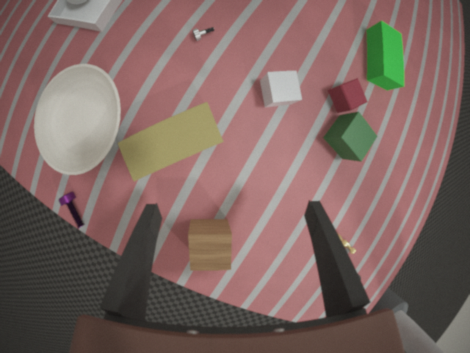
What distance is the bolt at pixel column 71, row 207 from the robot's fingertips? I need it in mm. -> Around 196mm
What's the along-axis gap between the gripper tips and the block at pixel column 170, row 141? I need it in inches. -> Around 3in
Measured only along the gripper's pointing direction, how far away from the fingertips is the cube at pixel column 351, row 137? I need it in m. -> Around 0.09m
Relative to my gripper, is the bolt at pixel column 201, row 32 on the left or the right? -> Left
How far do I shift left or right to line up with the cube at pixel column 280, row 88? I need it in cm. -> 5cm right
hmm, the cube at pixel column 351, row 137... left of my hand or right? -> Right
